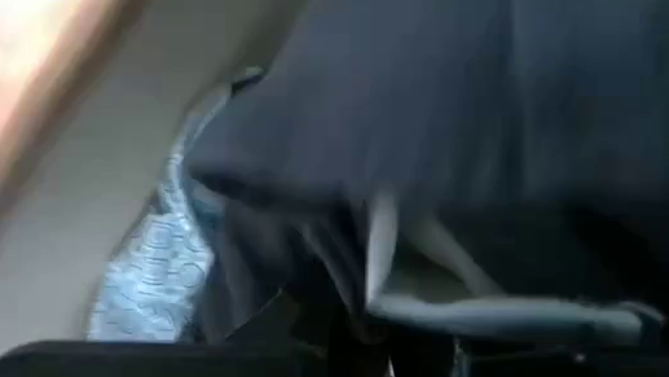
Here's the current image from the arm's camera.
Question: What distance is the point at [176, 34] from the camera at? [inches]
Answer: 11.7 in.

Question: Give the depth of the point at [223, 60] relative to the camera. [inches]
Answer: 11.5 in or so.

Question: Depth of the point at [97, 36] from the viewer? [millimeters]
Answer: Roughly 308 mm.

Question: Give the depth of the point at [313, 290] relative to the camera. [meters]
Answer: Looks like 0.075 m.

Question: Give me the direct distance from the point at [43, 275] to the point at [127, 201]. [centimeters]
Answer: Around 10.0 cm, point to point.

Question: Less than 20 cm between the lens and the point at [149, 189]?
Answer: No.

